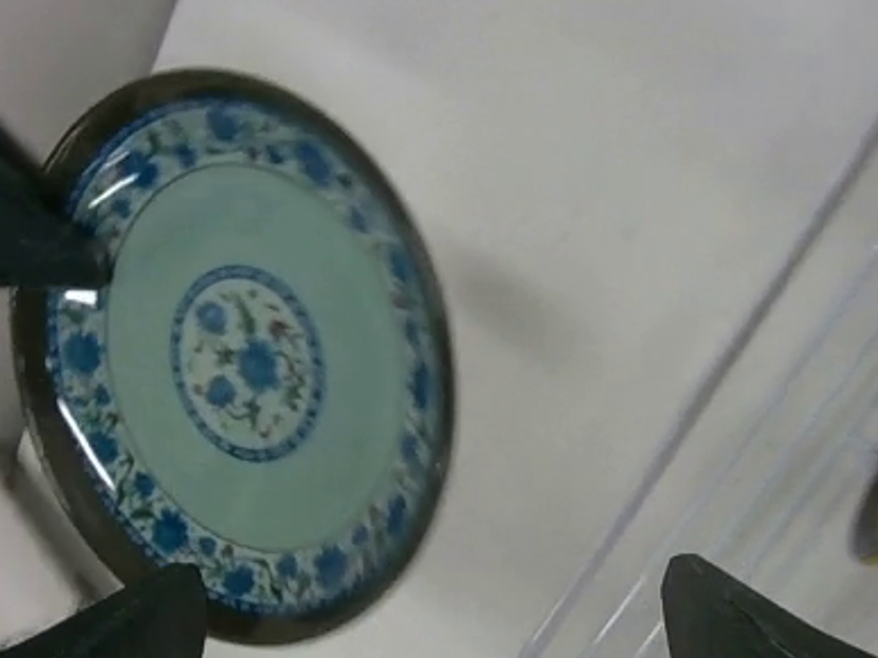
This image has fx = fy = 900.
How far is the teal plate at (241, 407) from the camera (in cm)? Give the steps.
Actual size ≈ 15.0 cm
Opposite edges: (196, 71), (272, 643)
Size in the image = √((272 - 196)² + (643 - 71)²) = 577 px
Depth = focal length × actual size / size in the image = 900 × 15.0 / 577 = 23.4 cm
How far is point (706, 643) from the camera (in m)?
0.12
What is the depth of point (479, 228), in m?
0.41
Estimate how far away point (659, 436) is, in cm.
35.8
